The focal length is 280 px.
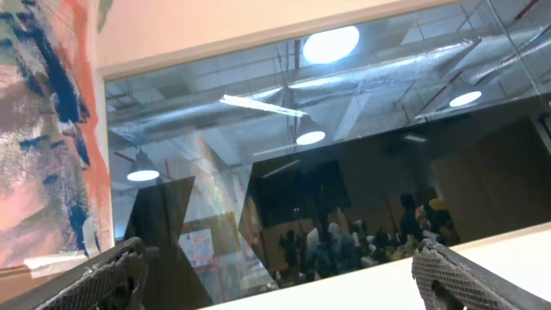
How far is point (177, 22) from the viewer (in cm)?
105.0

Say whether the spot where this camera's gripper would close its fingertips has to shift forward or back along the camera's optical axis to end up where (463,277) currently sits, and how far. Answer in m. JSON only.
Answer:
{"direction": "back", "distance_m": 0.026}

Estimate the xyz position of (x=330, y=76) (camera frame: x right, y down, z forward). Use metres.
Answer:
(0.200, -0.300, 1.064)

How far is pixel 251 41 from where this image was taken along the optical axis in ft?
3.34

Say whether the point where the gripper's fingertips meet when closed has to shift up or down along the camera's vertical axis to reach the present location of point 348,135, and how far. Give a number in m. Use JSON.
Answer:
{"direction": "up", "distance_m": 0.104}

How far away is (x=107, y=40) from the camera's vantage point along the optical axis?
105.0 centimetres

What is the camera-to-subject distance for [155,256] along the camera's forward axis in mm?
917

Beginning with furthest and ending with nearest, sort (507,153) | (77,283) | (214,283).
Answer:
(507,153) > (214,283) > (77,283)

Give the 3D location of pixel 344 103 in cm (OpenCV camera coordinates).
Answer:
(25.0, -19.2, 104.4)

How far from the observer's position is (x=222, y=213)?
947mm

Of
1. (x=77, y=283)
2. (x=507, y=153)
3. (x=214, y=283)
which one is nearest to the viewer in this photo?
(x=77, y=283)

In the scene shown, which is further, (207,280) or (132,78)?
(132,78)

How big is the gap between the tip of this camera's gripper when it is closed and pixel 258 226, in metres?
0.87

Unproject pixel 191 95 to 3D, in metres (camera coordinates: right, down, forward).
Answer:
(-0.327, -0.228, 1.061)

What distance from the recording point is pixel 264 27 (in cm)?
102.1

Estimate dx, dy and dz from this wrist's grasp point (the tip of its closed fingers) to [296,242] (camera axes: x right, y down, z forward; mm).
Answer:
(63, 253, 825)

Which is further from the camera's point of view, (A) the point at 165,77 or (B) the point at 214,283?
(A) the point at 165,77

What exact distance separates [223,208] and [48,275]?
1.570 feet

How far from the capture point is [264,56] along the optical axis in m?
1.06

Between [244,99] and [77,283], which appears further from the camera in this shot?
[244,99]

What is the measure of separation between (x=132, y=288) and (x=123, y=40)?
1.19 meters

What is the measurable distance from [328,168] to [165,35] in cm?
77.6

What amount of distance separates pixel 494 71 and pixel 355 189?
0.71 metres

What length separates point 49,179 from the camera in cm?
74.0

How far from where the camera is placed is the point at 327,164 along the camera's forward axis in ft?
3.23

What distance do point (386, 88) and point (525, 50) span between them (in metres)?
0.54

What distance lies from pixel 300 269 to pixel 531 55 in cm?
114.9
